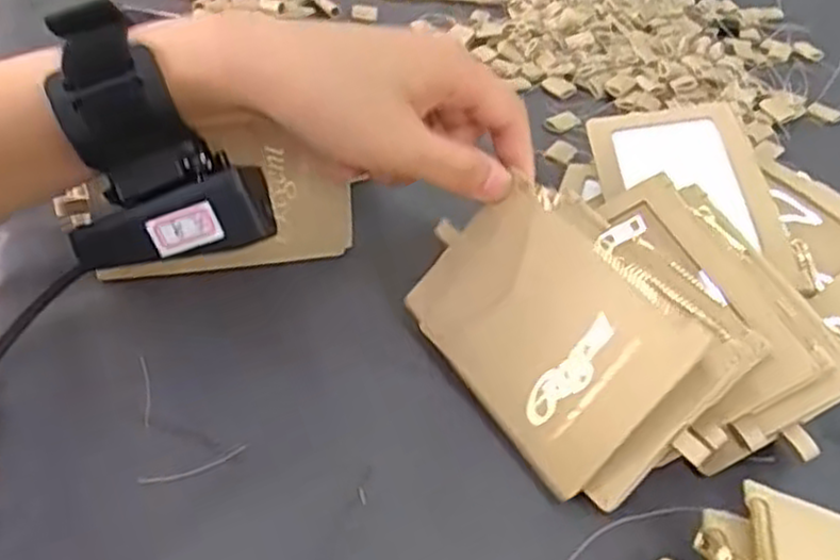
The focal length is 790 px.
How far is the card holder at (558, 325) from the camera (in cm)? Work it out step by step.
Edges: (453, 234), (639, 426)
Real size ~ 10.1 cm
Size in the image = sqrt((639 - 453)**2 + (426 - 234)**2) = 267 px
Depth = focal length * real size / size in the image = 790 * 10.1 / 267 = 29.9 cm
